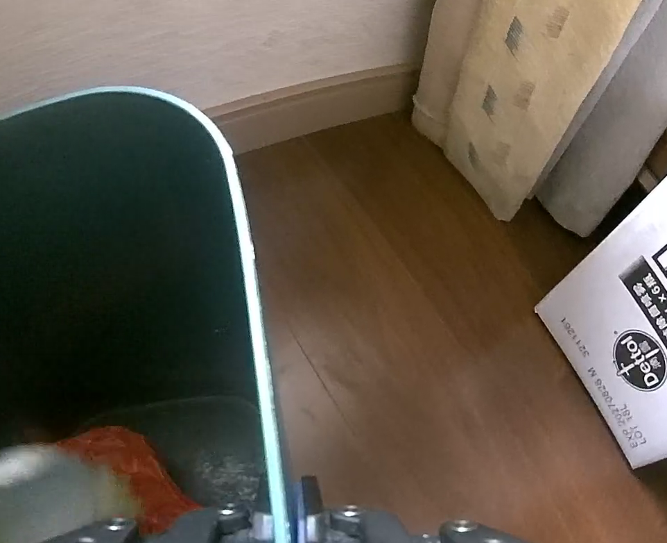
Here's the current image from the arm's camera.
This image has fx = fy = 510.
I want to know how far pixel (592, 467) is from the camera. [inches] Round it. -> Depth: 19 in.
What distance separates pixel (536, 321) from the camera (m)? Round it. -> Estimated at 0.55 m.
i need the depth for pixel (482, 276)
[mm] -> Close to 565 mm.
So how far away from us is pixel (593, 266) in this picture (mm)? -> Close to 459 mm.
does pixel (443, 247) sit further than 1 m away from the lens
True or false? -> false
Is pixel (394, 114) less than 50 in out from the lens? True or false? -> true
